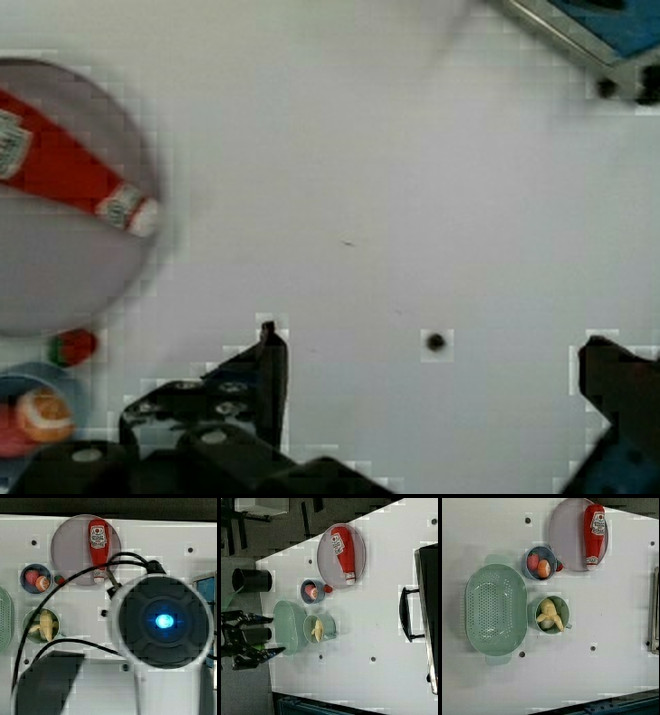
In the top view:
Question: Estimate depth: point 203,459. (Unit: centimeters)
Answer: 9.6 cm.

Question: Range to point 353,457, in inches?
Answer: 21.3 in from the camera.

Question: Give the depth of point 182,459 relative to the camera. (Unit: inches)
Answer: 4.0 in from the camera.

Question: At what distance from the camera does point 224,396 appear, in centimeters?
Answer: Roughly 12.3 cm from the viewpoint.

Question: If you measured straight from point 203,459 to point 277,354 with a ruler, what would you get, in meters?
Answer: Around 0.048 m.

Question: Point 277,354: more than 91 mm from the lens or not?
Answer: yes

